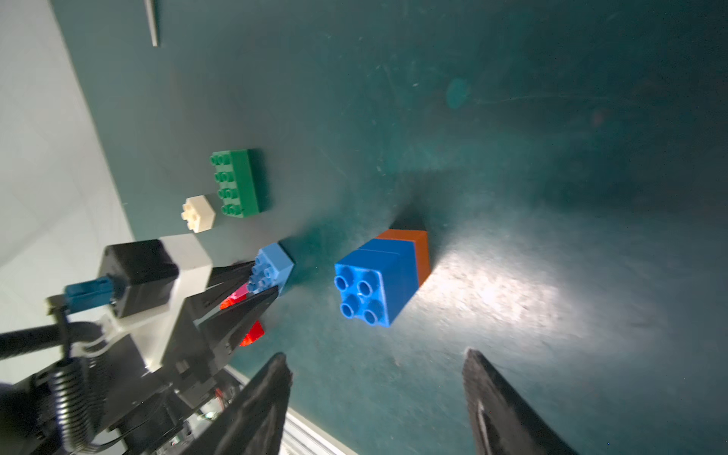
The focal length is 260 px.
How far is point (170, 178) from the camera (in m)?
0.40
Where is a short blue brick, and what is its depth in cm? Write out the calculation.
Position in the image: (274, 264)
Edge pixels: (255, 264), (287, 278)
Apparent size = √((287 − 255)² + (278 − 264)²) = 35 px
True size ≈ 3.7 cm
Distance = focal length × true size ÷ apparent size = 260 × 3.7 ÷ 35 = 27.5 cm
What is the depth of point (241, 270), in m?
0.27
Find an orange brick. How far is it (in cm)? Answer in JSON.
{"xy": [393, 234], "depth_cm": 17.7}
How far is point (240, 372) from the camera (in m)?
0.42
